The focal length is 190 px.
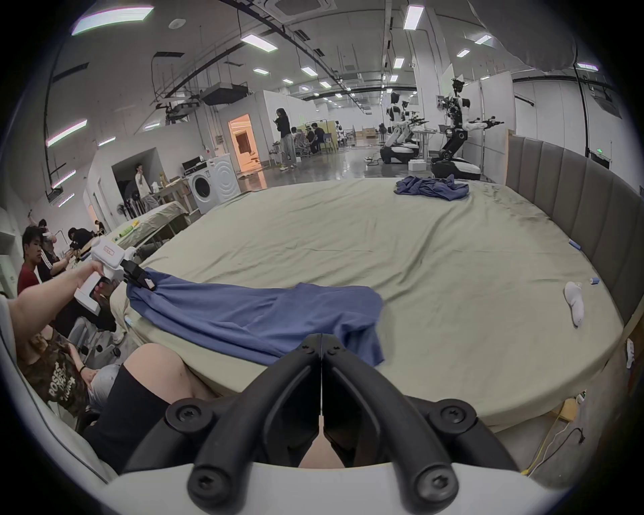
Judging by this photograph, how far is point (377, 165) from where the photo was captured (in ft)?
12.355

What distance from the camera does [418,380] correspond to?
206mm

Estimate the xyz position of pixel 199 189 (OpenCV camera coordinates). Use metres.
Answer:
(-1.982, -1.112, 2.570)

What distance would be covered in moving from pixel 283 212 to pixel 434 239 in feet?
1.968

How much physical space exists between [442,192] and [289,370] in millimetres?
874

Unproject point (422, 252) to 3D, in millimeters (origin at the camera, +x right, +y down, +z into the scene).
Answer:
(245, -13, 426)

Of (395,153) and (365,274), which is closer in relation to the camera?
(365,274)

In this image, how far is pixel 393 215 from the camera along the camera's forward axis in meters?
0.610

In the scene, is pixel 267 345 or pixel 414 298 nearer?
pixel 267 345

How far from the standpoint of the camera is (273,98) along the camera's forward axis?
5.596 metres

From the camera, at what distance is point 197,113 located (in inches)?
200.10

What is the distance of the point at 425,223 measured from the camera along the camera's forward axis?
537mm

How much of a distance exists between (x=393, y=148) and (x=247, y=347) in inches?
169.26

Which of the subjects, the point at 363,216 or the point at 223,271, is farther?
the point at 363,216

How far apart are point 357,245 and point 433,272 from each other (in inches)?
8.05

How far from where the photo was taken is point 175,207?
58.86 inches

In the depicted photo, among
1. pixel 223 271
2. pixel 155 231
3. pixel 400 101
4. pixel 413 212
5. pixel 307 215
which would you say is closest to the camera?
pixel 223 271

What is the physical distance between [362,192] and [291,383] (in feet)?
2.922

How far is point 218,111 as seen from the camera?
5602 millimetres

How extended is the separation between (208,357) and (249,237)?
1.487 ft

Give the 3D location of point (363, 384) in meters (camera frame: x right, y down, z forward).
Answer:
(0.018, 0.053, 0.068)

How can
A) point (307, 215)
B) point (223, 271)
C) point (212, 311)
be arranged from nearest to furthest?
point (212, 311)
point (223, 271)
point (307, 215)

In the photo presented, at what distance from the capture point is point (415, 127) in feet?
9.947
